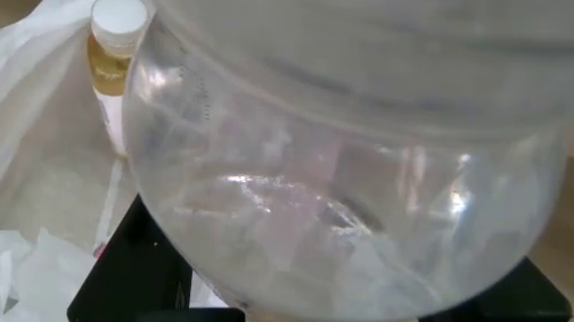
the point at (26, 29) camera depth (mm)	276
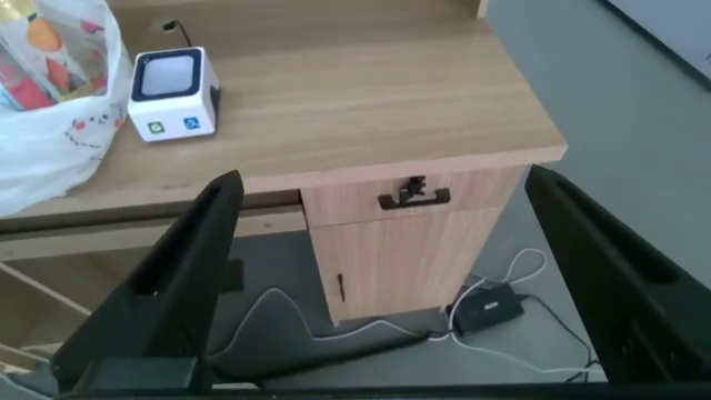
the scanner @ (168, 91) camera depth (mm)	462
